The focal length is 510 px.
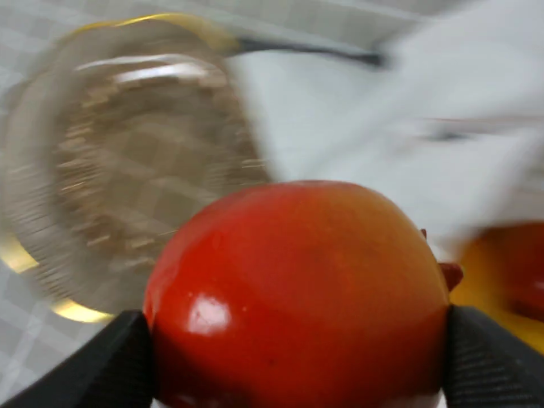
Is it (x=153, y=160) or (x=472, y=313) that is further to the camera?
(x=153, y=160)

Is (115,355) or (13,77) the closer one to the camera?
(115,355)

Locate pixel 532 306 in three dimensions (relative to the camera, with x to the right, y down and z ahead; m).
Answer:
(0.140, 0.055, 0.275)

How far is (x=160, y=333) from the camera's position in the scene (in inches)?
4.10

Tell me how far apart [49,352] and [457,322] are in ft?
1.302

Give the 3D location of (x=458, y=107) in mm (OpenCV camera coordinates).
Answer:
(93, -48, 256)

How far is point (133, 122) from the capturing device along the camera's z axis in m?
0.452

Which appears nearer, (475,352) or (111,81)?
(475,352)

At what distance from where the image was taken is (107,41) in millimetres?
448

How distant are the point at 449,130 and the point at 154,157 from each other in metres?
0.266

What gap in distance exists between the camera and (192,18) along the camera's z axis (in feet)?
1.355

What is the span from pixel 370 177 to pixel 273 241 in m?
0.173

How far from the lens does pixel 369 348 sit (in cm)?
9.4

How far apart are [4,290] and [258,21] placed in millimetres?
318

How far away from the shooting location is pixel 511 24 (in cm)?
28.5

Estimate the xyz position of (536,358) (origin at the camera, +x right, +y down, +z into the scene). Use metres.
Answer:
(0.046, 0.027, 0.089)

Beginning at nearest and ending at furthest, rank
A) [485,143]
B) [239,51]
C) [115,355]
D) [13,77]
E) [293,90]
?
[115,355] < [485,143] < [293,90] < [239,51] < [13,77]

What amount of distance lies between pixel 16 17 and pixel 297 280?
53.5 centimetres

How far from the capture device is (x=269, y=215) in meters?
0.107

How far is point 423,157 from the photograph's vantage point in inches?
9.69

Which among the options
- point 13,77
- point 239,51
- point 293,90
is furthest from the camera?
point 13,77

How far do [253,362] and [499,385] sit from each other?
0.044 meters

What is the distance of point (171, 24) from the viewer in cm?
41.5
